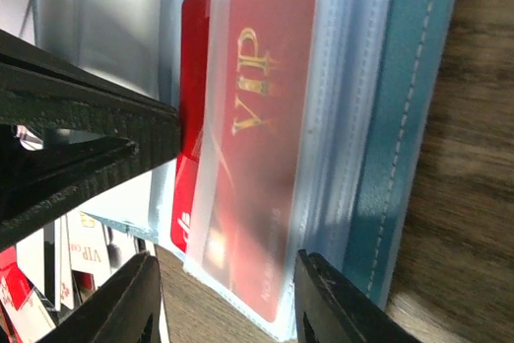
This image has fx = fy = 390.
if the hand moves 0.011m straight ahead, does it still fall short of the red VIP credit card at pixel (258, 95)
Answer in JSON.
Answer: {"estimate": true}
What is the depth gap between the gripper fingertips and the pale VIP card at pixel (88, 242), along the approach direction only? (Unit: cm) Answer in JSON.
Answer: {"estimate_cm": 6.9}
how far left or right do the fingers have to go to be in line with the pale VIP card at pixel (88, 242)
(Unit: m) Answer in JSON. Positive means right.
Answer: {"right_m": -0.065}
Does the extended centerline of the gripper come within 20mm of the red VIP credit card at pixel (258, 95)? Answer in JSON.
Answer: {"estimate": false}
